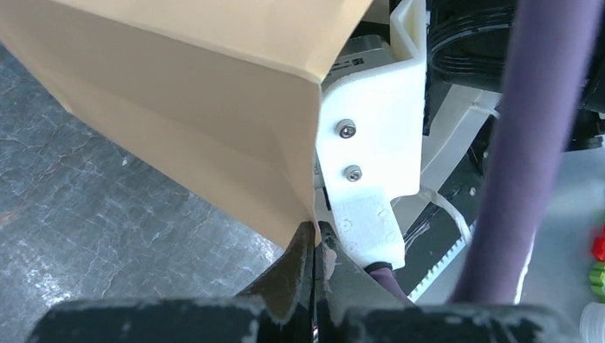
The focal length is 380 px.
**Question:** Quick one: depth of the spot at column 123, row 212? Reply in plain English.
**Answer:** The spot at column 123, row 212 appears at a camera distance of 30.6cm.

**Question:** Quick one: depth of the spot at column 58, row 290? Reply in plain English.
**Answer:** The spot at column 58, row 290 appears at a camera distance of 28.1cm.

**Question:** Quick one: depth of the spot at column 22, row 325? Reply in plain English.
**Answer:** The spot at column 22, row 325 appears at a camera distance of 26.9cm.

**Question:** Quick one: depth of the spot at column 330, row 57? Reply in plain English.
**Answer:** The spot at column 330, row 57 appears at a camera distance of 7.6cm.

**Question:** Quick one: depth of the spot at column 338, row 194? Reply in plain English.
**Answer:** The spot at column 338, row 194 appears at a camera distance of 12.6cm.

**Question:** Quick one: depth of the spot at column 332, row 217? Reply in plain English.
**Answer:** The spot at column 332, row 217 appears at a camera distance of 13.0cm.

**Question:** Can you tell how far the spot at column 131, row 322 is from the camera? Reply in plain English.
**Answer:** The z-distance from the camera to the spot at column 131, row 322 is 3.2cm.

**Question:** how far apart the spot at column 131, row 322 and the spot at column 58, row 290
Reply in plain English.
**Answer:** The spot at column 131, row 322 and the spot at column 58, row 290 are 30.7cm apart.

